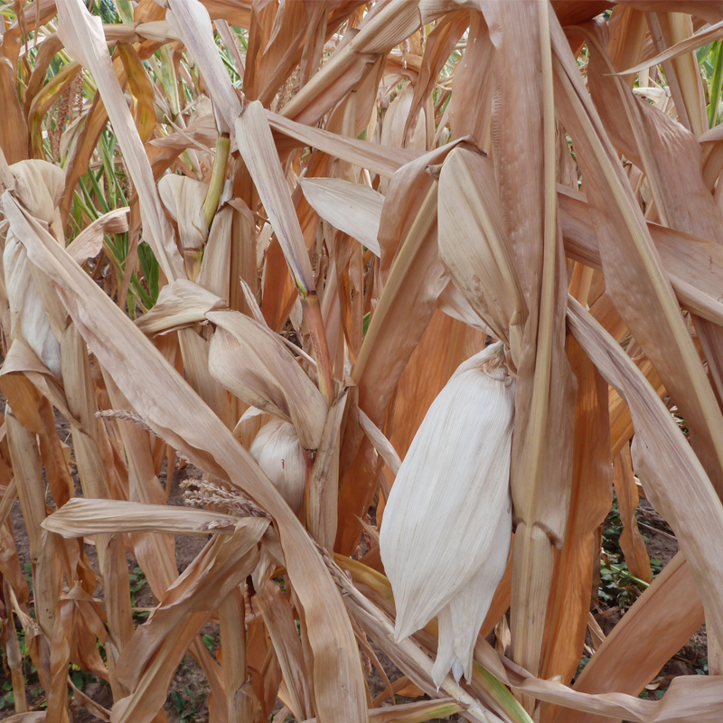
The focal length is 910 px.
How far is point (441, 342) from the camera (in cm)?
93.8
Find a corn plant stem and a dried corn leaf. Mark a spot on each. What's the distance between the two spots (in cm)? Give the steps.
Corn plant stem: at (319, 343), depth ≈ 78.0 cm
Dried corn leaf: at (135, 519), depth ≈ 82.4 cm
Gap across the image ≈ 23.1 cm
Depth gap = 82.4 - 78.0 = 4.4 cm
Total distance = √(gap across the image² + depth gap²) = √(23.1² + 4.4²) = 23.5 cm
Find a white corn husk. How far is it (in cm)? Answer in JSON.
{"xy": [453, 511], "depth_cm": 67.1}
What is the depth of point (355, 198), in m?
0.79
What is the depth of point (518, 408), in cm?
67.3
